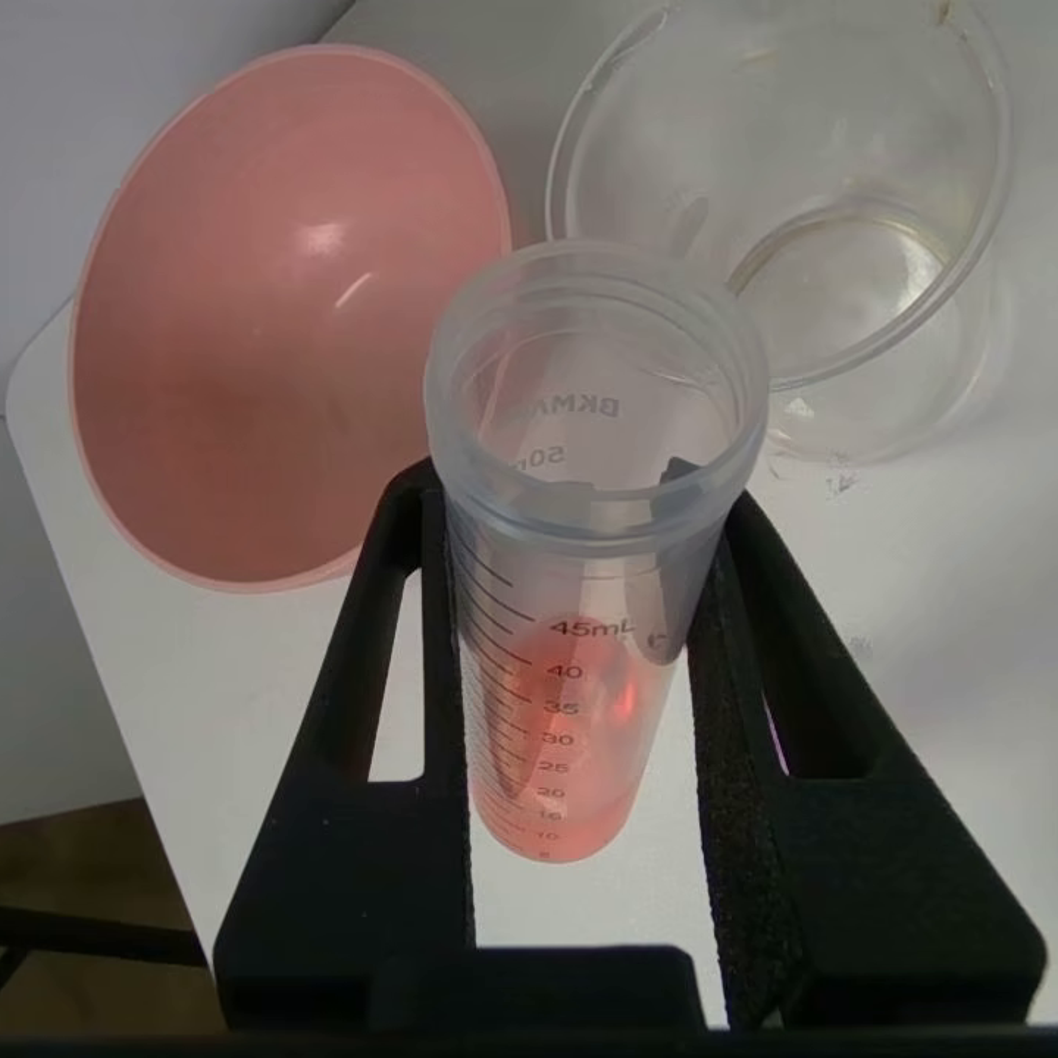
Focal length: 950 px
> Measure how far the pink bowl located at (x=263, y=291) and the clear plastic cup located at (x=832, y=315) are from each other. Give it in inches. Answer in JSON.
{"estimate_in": 7.1}
